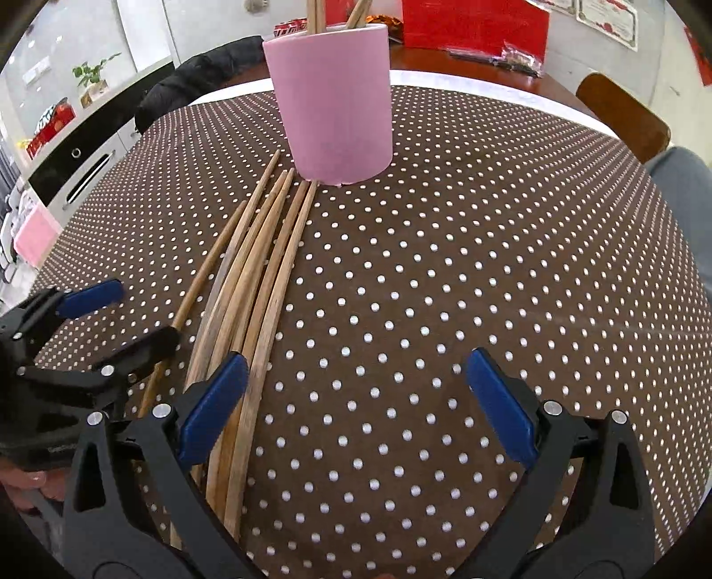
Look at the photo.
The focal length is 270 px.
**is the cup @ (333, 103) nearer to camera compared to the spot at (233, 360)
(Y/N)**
N

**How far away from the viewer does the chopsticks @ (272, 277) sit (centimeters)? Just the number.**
14.6

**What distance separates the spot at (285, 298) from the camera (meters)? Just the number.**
0.140

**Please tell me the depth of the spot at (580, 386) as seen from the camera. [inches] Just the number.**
3.7

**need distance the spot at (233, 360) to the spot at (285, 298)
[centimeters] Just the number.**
4.9

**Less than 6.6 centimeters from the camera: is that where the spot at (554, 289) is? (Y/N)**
N

